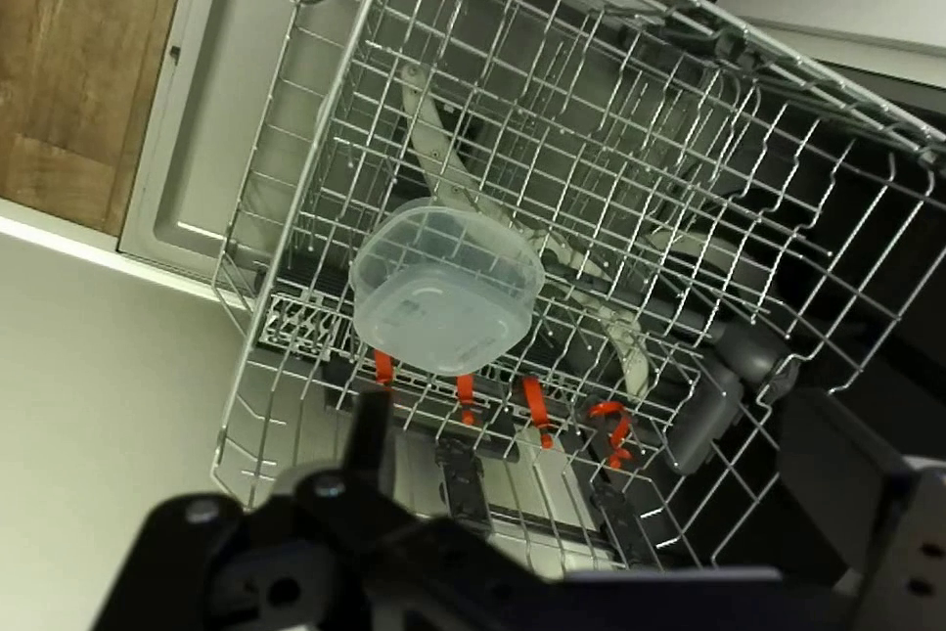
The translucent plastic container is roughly 7.1 inches across.
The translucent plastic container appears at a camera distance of 23.5 inches.
